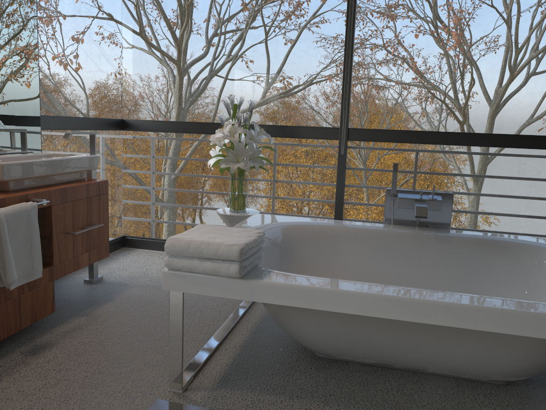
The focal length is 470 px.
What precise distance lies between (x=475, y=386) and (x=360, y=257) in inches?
36.6

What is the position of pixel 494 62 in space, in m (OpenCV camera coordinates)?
(2.26, -1.41, 4.84)

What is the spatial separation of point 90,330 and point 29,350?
31 cm

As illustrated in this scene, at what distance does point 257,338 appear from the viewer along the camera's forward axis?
7.91 ft

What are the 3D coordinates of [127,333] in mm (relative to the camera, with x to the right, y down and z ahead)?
(-740, 678, 2401)

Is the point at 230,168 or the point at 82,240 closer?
the point at 82,240

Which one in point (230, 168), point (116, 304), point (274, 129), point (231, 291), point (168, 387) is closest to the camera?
point (231, 291)

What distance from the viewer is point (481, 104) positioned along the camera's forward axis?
190 inches

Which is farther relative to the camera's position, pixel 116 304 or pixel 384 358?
pixel 116 304

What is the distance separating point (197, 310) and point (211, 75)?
1444cm

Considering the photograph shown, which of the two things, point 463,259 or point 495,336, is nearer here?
point 495,336

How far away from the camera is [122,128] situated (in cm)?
389

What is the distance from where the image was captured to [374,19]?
5145mm

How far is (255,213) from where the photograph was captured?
3.08 meters

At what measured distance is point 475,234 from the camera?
2.72 m

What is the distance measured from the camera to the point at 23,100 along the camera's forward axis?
2791mm

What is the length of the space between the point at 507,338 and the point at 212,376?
3.92 feet

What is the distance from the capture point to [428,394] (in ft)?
6.42

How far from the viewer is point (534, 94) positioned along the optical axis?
4647 mm

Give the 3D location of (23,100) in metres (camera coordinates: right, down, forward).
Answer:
(-1.47, -0.59, 2.79)

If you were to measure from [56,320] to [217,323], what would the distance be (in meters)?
0.86

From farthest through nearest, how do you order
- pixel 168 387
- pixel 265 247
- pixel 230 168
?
pixel 230 168 → pixel 265 247 → pixel 168 387

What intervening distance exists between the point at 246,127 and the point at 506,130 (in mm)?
3004
